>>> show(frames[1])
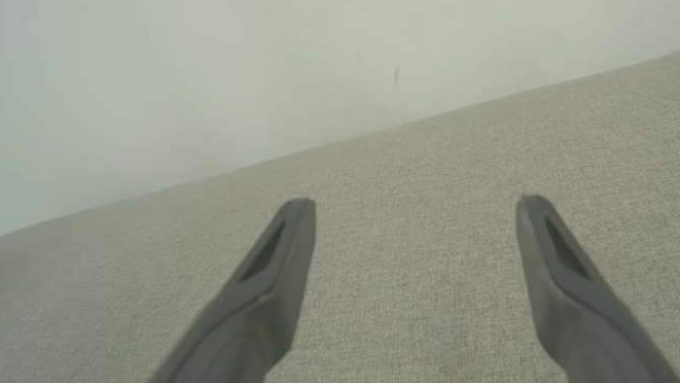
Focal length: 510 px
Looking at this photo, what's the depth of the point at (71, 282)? 429 millimetres
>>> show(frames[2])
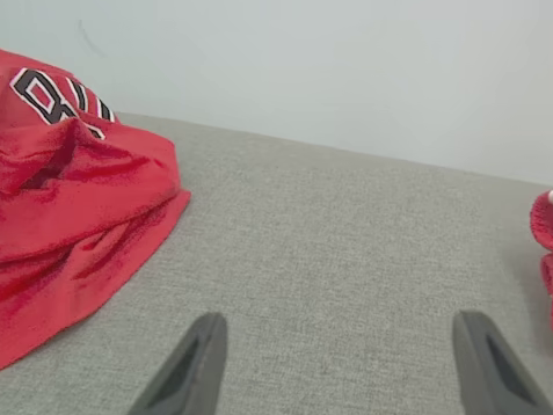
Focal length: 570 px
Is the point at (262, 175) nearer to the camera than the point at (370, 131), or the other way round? the point at (262, 175)
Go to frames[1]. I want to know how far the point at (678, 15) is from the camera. 497 millimetres
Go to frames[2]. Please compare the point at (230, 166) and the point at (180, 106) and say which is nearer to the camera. the point at (230, 166)
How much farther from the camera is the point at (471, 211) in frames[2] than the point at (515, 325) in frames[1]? 166 millimetres
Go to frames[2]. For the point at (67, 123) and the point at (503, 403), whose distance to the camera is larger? the point at (67, 123)
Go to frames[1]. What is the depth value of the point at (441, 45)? 583 millimetres
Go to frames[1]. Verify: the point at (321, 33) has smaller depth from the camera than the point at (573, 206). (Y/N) N
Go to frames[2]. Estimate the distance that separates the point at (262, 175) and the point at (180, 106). 314 millimetres
